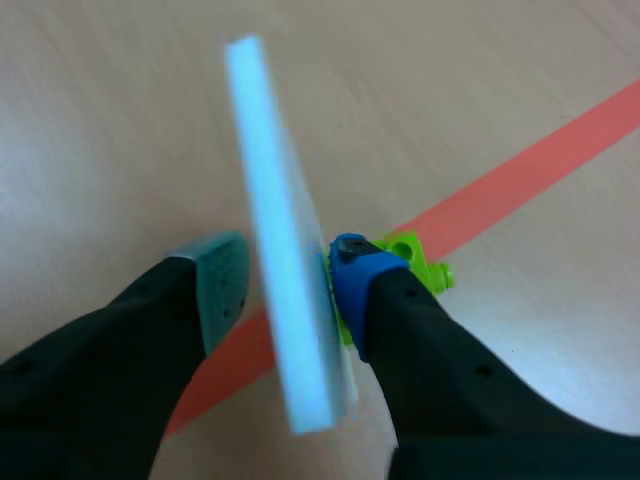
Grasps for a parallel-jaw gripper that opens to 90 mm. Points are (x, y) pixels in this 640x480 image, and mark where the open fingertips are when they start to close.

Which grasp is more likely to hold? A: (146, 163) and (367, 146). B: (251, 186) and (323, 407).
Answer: A

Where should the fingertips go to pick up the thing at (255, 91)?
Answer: [[213, 276], [342, 249]]

